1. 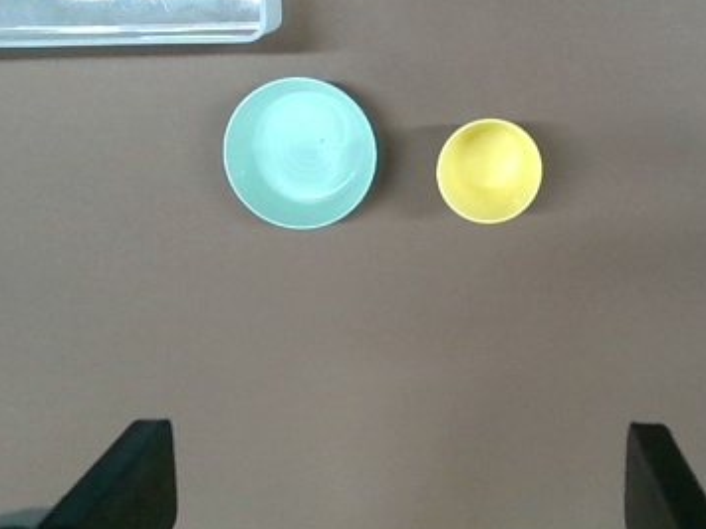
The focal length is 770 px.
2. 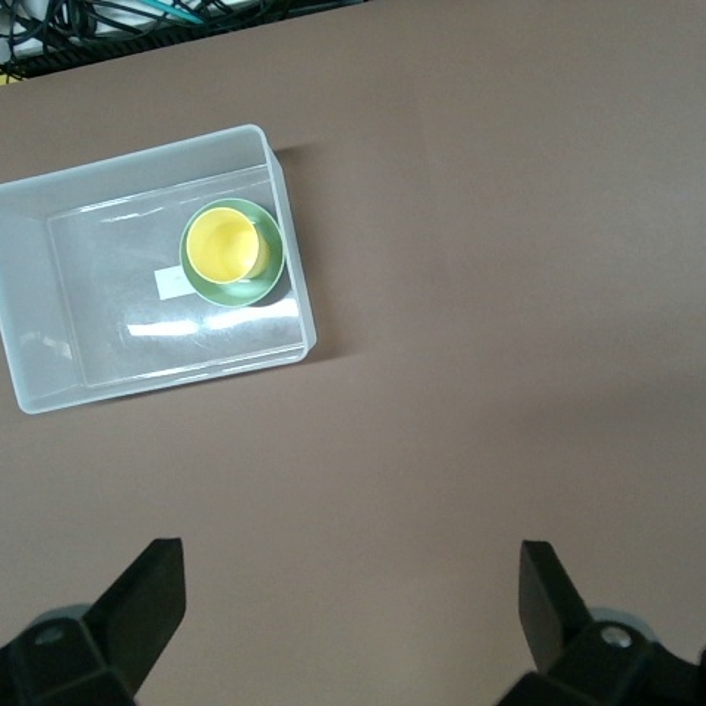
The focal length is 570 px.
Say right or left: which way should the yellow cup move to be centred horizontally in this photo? right
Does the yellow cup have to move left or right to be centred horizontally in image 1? left
